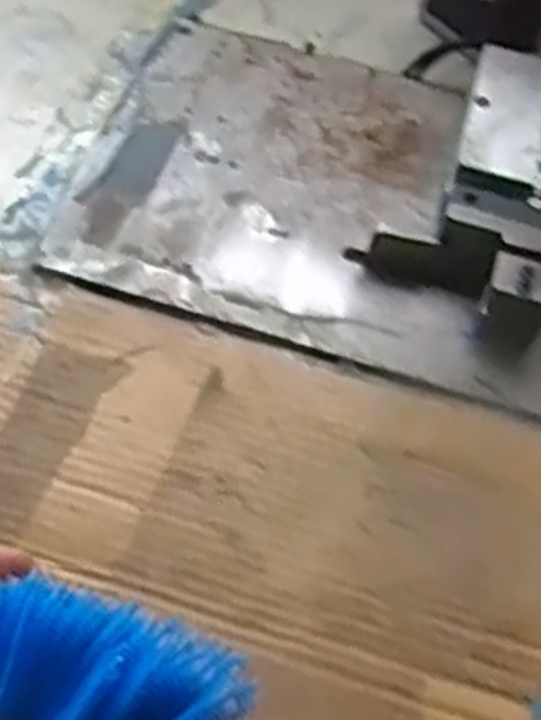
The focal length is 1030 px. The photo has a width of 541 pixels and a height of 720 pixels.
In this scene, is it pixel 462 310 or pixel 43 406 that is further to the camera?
pixel 462 310

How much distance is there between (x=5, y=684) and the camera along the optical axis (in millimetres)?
346

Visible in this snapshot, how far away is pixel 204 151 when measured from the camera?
1.981 feet

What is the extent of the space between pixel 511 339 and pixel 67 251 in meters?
0.239

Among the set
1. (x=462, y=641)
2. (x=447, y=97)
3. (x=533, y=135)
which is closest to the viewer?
(x=462, y=641)

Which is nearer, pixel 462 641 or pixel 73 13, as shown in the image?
pixel 462 641

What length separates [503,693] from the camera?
1.472 feet

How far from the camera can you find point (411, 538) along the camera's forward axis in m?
0.483

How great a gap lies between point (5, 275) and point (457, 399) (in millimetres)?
244

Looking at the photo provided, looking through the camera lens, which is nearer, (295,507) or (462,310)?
(295,507)

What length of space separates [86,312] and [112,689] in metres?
0.248

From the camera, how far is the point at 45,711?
0.339 metres

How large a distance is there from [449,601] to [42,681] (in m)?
0.199

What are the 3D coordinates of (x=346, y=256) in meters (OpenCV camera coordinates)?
(0.042, -0.057, 0.569)

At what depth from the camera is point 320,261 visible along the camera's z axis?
0.566 m

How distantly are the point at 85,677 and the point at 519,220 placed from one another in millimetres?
337

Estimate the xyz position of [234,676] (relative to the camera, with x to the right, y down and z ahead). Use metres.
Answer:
(-0.012, 0.103, 0.346)

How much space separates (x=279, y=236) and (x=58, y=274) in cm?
12.4

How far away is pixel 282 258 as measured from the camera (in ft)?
1.847

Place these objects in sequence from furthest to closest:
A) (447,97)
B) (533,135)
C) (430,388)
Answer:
1. (447,97)
2. (533,135)
3. (430,388)

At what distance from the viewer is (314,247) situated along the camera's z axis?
571 millimetres

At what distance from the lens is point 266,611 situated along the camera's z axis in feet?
1.507

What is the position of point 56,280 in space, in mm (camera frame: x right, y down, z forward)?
(-114, -42, 544)
